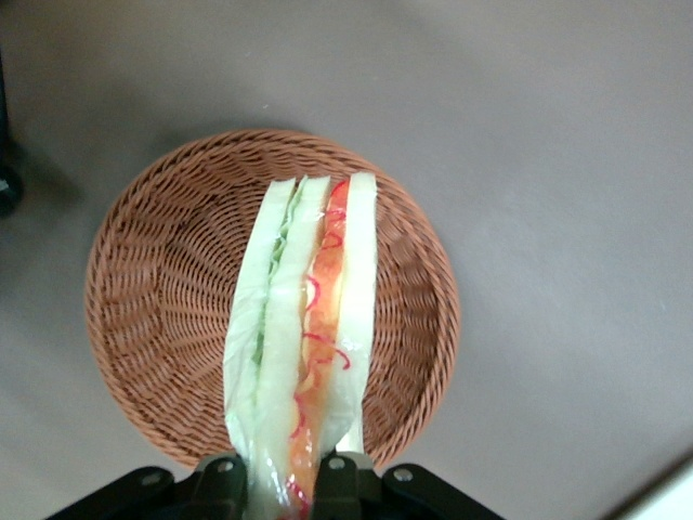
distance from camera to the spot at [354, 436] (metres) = 0.139
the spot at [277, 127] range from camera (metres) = 0.344
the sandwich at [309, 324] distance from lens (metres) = 0.138
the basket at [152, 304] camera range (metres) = 0.367
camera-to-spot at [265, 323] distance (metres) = 0.140
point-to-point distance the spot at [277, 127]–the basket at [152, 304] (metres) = 0.189
